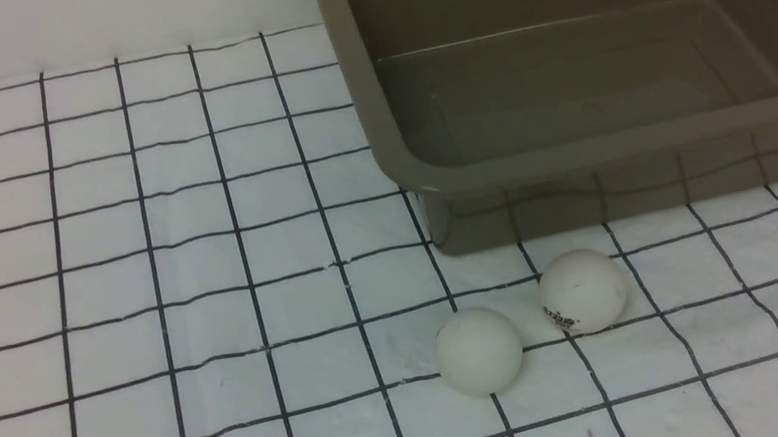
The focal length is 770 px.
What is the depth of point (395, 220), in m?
0.432
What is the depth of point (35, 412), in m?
0.371
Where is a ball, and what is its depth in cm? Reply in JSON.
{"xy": [583, 282], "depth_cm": 35.7}
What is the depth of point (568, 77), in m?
0.489
